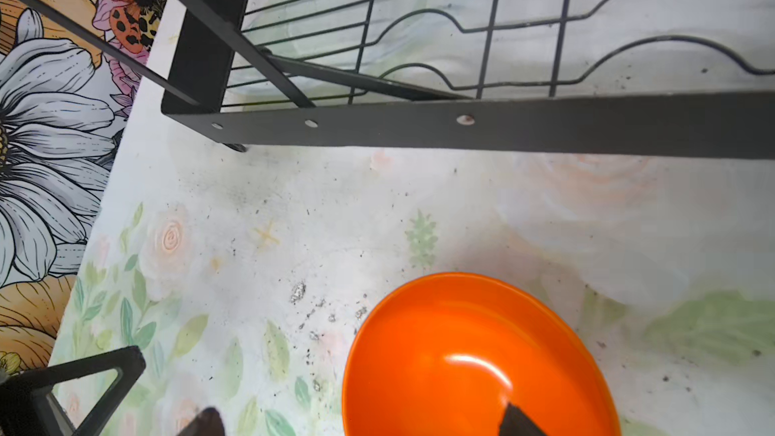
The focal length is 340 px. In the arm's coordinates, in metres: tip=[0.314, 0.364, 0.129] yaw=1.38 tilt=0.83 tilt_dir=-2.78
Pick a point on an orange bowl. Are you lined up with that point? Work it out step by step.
Orange bowl: at (476, 384)
Spot straight below the gripper: (460, 366)
Gap right in the image: about 0.008 m
Gap up in the image: about -0.009 m
Image right, in the arm's axes = (cos(yaw), sin(yaw)) = (cos(1.38), sin(1.38)) = (0.190, 0.982)
Image up, in the arm's axes = (-sin(yaw), cos(yaw)) = (-0.982, 0.190)
Move = gap right * image right + gap up * image up = 0.008 * (0.190, 0.982) + (-0.009) * (-0.982, 0.190) = (0.010, 0.006) m
Goal = tip + move = (0.314, 0.364) + (0.010, 0.006) = (0.324, 0.370) m
Length of the move = sqrt(0.010^2 + 0.006^2) = 0.012 m
Lined up (within 0.02 m)? 0.012 < 0.02, so yes
